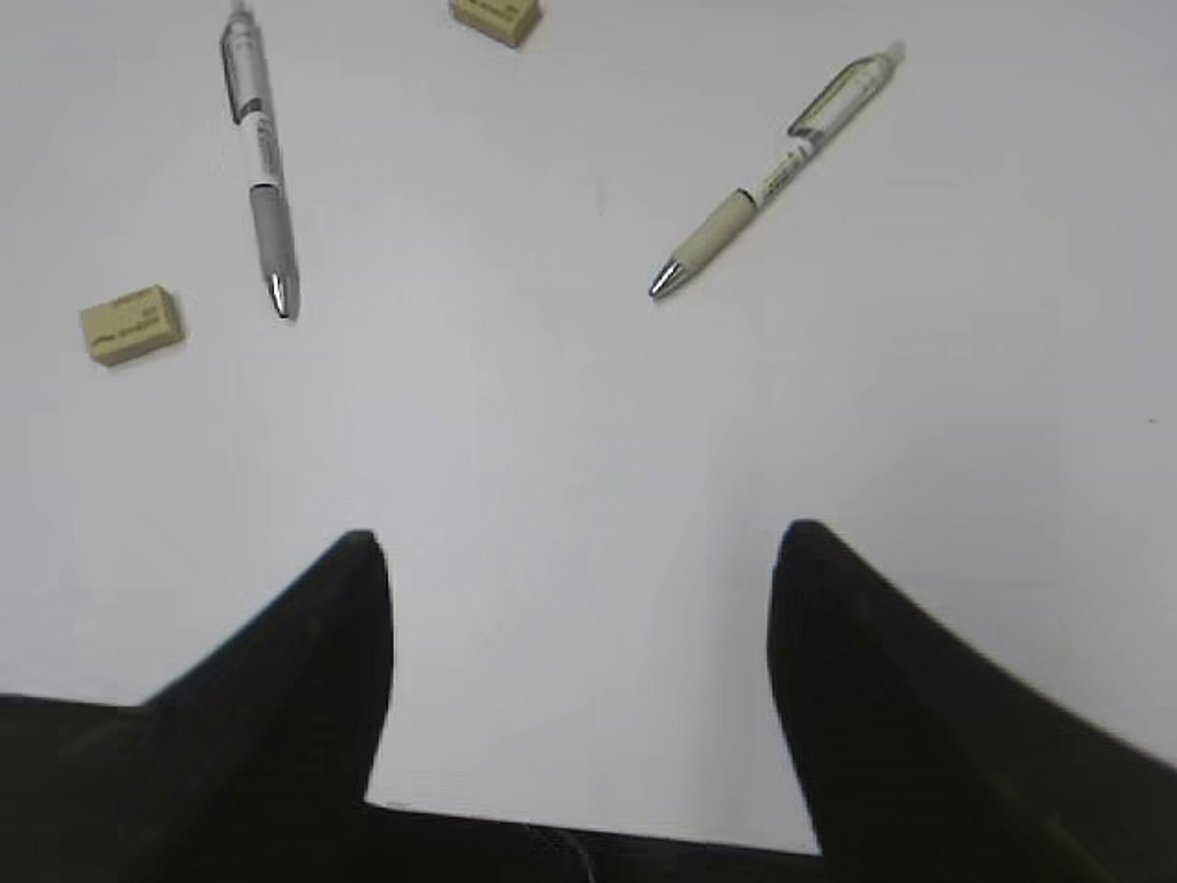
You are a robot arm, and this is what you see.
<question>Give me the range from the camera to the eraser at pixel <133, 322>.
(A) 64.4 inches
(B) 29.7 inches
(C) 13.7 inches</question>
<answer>(C)</answer>
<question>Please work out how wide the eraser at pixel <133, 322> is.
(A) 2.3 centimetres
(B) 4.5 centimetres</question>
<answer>(A)</answer>
